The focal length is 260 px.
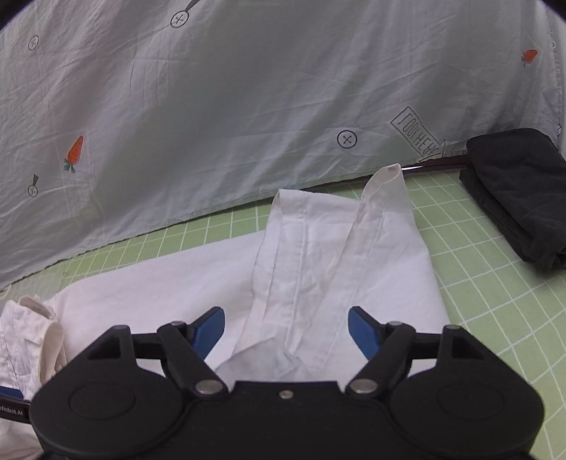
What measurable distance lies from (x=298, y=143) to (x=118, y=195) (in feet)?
0.995

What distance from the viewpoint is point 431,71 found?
276 mm

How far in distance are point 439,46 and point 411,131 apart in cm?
14.7

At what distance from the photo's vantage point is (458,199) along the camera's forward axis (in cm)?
34.4

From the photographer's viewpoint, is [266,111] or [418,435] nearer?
[418,435]

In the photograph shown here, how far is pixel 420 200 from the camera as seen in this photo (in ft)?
1.164

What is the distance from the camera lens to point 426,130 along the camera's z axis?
0.344 meters

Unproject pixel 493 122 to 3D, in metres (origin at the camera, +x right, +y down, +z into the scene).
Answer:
(0.365, -0.218, 0.327)

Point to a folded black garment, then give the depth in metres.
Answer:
(512, 191), 0.267 metres

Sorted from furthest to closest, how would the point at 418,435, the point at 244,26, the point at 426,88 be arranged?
the point at 426,88 → the point at 244,26 → the point at 418,435

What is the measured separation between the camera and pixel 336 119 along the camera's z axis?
0.333 m

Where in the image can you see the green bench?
(495, 301)

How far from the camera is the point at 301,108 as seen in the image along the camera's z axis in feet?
1.074

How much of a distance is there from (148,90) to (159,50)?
0.059 metres

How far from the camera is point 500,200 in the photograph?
10.77 inches

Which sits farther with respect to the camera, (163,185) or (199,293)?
(163,185)

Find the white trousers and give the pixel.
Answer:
(339, 255)

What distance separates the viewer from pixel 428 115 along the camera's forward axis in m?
0.327

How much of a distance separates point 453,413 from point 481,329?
217mm

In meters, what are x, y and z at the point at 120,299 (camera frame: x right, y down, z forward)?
(-0.206, 0.068, 0.270)
